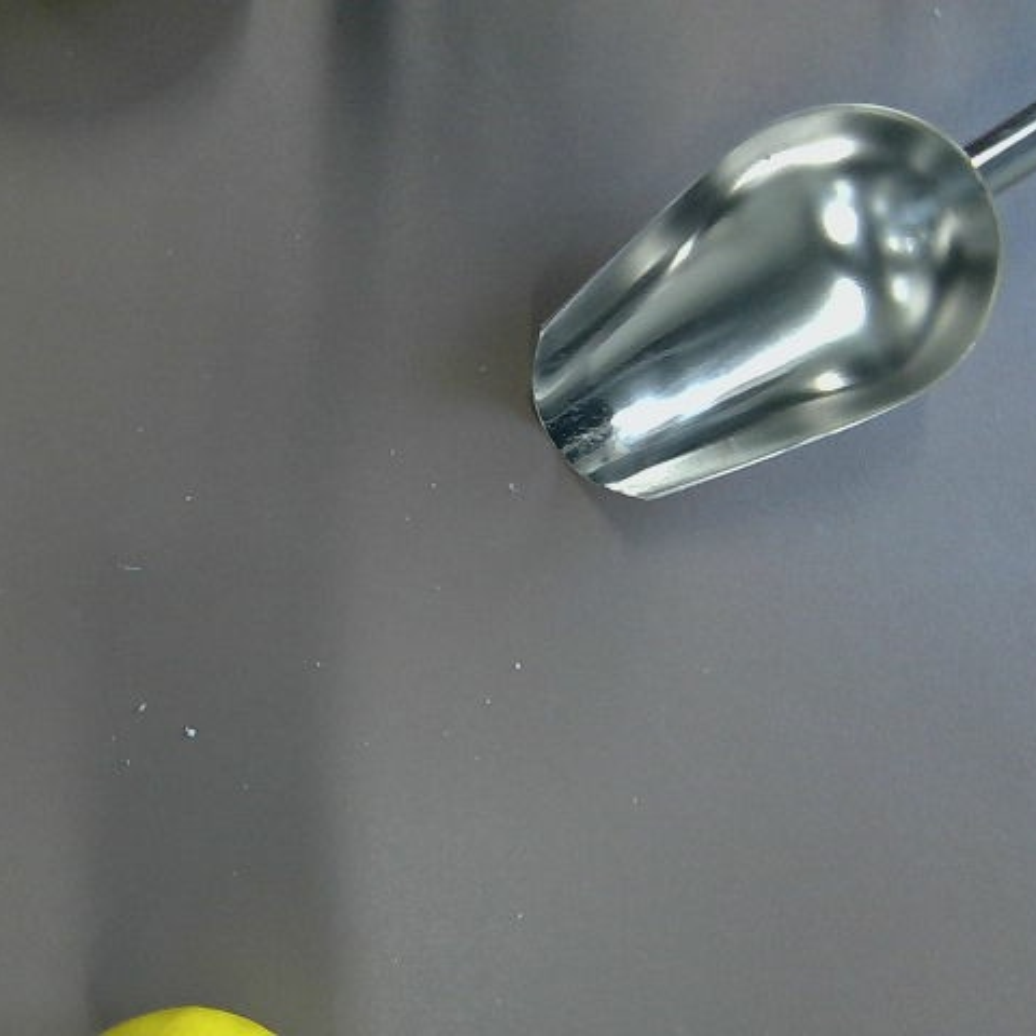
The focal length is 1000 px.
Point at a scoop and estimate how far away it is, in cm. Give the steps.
Position in the image: (758, 303)
Opposite edges: (749, 138), (869, 418)
Size in the image = sqrt((869 - 749)^2 + (418 - 138)^2) = 305 px
True size ≈ 9.7 cm
Distance = focal length * true size / size in the image = 1000 * 9.7 / 305 = 31.8 cm
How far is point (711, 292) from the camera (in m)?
0.32
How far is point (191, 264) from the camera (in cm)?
35.6
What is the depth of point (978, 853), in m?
0.34
